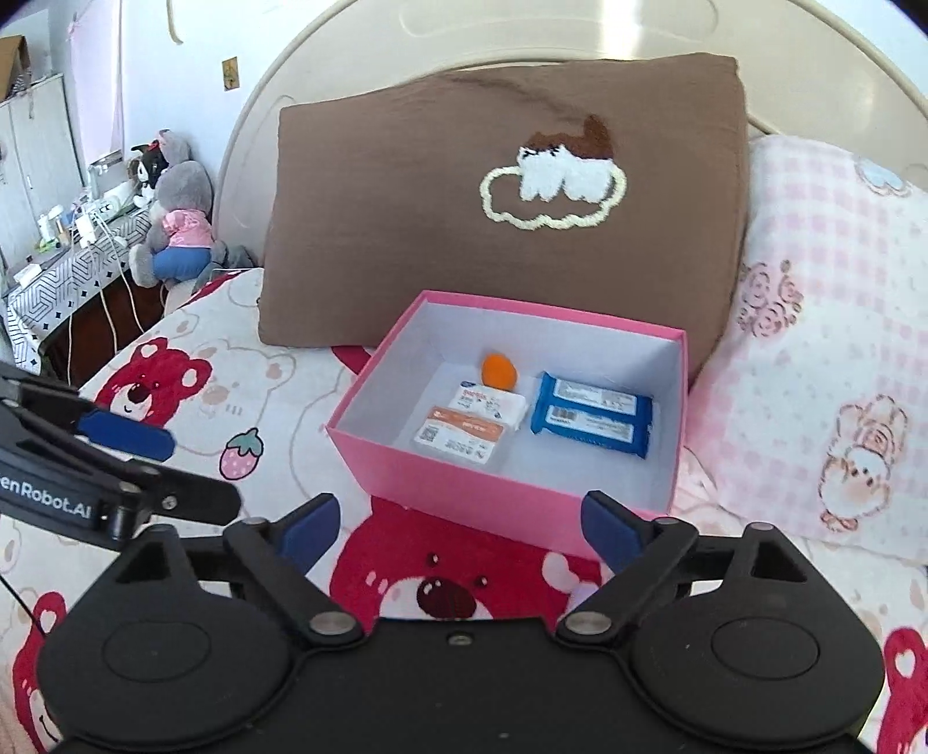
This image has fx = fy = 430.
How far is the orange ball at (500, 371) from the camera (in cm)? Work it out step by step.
Physical size ≈ 4.0 cm
Opposite edges: (481, 367), (517, 376)
Size in the image = √((517 - 481)² + (376 - 367)²) = 37 px
Distance from the camera = focal length · physical size / size in the image = 430 · 4.0 / 37 = 46.5 cm
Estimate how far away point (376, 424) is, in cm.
41.9
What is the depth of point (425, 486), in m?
0.352
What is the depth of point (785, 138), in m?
0.277
